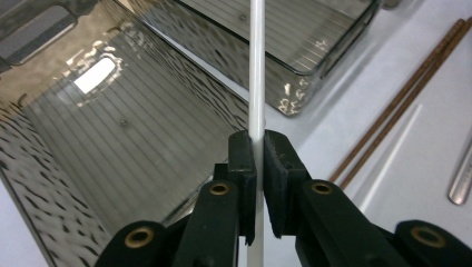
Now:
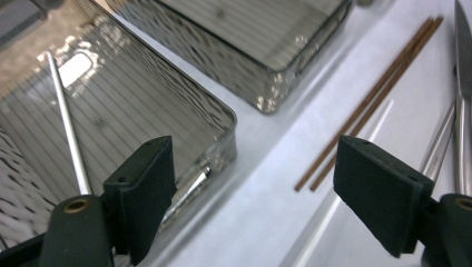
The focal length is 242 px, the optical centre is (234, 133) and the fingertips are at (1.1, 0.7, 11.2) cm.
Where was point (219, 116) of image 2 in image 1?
[245, 118]
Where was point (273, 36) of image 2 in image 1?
[295, 39]
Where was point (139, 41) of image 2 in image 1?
[167, 44]
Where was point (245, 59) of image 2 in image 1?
[272, 62]
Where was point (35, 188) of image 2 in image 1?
[64, 186]
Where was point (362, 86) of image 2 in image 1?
[388, 89]
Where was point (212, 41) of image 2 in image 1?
[238, 44]
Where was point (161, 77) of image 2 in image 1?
[186, 79]
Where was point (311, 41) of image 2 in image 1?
[338, 44]
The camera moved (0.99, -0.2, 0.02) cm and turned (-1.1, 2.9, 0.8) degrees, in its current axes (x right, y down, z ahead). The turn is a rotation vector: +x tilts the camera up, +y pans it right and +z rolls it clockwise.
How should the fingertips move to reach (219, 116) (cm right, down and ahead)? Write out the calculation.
Match in image 1: (245, 118)
Lens distortion: small, but there's too little parallax to triangulate reliably
Depth ~ 18.6 cm
Right of the camera = (x - centre x) * depth / focal length = (219 - 234) * 18.6 / 242 = -1.2 cm
Down from the camera = (y - centre y) * depth / focal length = (116 - 133) * 18.6 / 242 = -1.3 cm
Offset = (right, down, depth) - fingertips = (-1.2, -1.3, 18.6) - (1.1, 0.7, 11.2) = (-2.3, -2.0, 7.4) cm
Between the fingers? no
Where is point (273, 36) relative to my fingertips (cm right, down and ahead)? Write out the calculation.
Match in image 1: (295, 39)
Lens distortion: small
Corrected for the turn = (295, 39) rotated by (1.1, -2.9, -0.8) degrees = (281, 34)
Disparity in x = 281 - 273 = 8 px, too small to triangulate
Depth ~ 27.4 cm
Right of the camera = (x - centre x) * depth / focal length = (273 - 234) * 27.4 / 242 = 4.4 cm
Down from the camera = (y - centre y) * depth / focal length = (36 - 133) * 27.4 / 242 = -11.0 cm
Offset = (right, down, depth) - fingertips = (4.4, -11.0, 27.4) - (1.1, 0.7, 11.2) = (3.3, -11.7, 16.2) cm
Between the fingers? no
